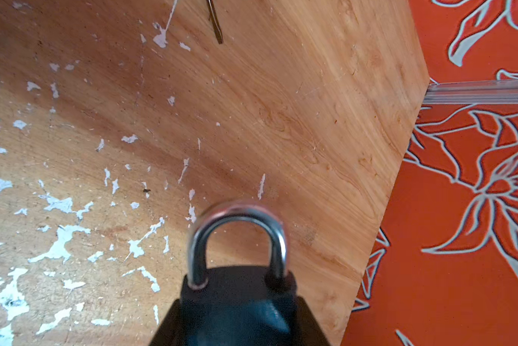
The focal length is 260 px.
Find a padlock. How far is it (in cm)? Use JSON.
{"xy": [238, 301], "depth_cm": 8.0}
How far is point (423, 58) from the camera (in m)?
0.549
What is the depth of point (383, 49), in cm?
43.2
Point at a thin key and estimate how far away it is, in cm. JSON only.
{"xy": [218, 34], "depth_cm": 22.8}
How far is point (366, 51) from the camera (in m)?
0.398
